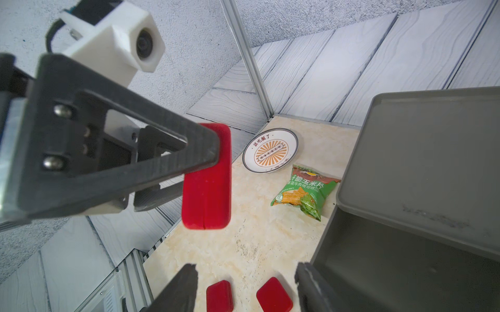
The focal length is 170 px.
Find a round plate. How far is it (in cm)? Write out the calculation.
Position in the image: (271, 150)
Edge pixels: (243, 163), (296, 137)
Apparent size = sqrt((296 - 243)**2 + (163 - 137)**2) = 59 px
Real size ~ 19.9 cm
Distance from the camera = focal length * real size / apparent size = 170 * 19.9 / 59 = 57.3 cm
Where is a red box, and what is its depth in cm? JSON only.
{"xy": [219, 295], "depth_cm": 37.8}
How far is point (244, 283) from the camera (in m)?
0.394
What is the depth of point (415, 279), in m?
0.181
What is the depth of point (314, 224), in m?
0.405
